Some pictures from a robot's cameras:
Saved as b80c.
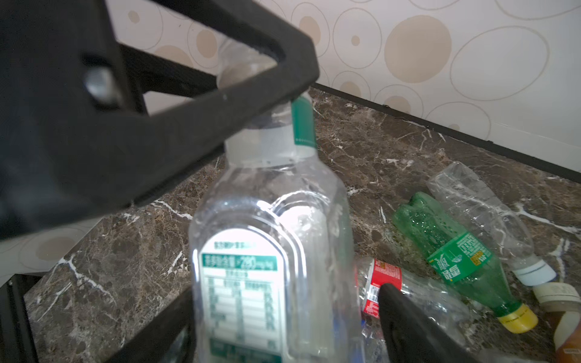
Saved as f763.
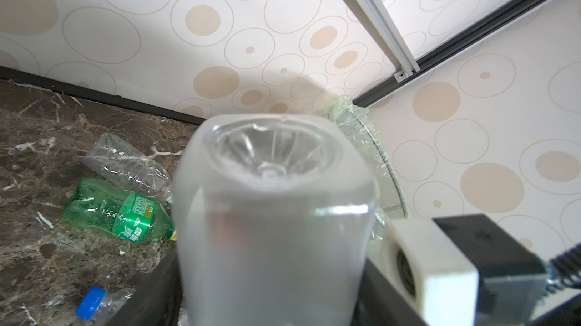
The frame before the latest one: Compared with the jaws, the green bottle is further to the right in the image.
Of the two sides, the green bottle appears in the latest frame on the left.
